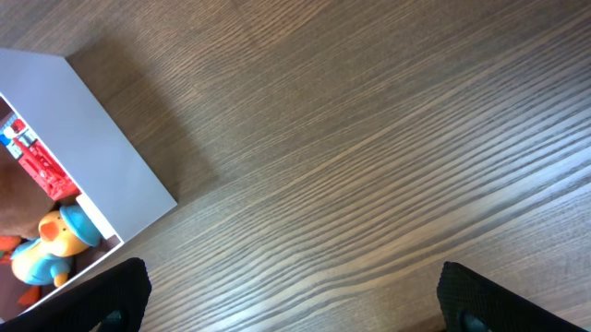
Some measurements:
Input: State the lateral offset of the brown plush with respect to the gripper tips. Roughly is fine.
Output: Left: 10 inches
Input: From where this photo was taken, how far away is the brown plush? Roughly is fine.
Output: 12 inches
